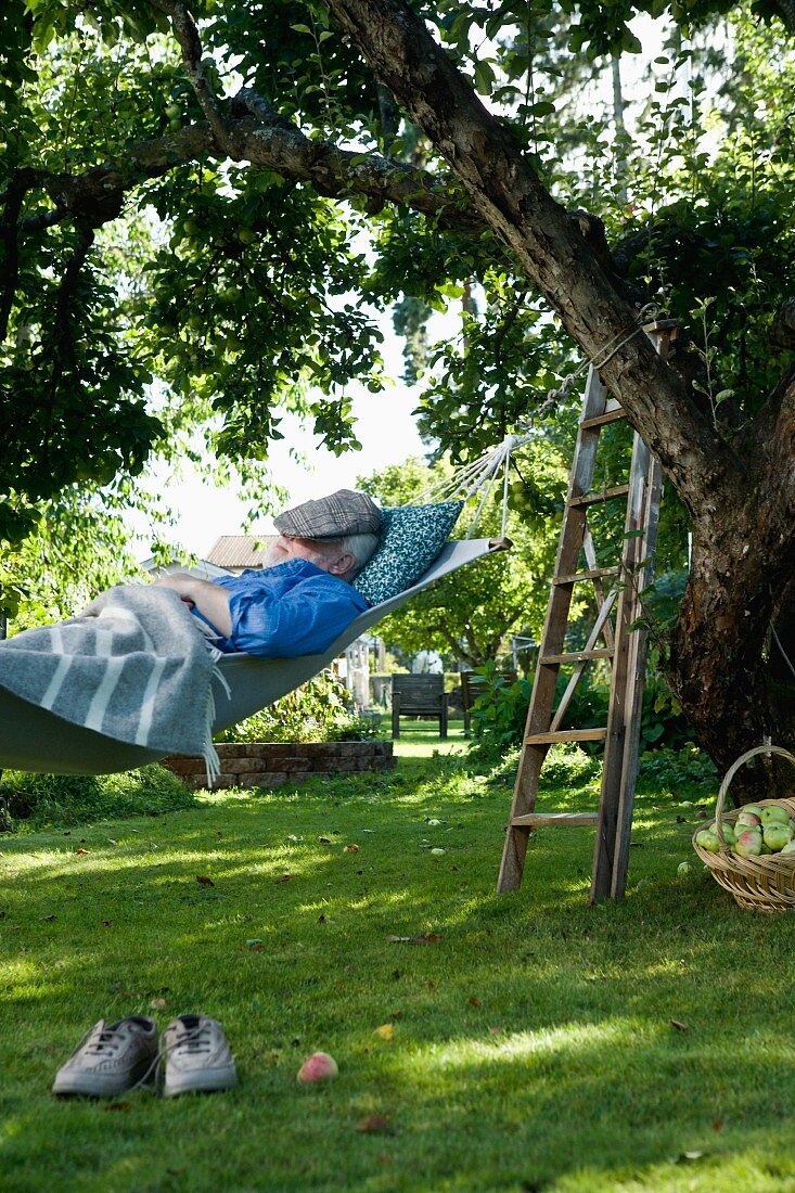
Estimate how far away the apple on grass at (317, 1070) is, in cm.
203.1
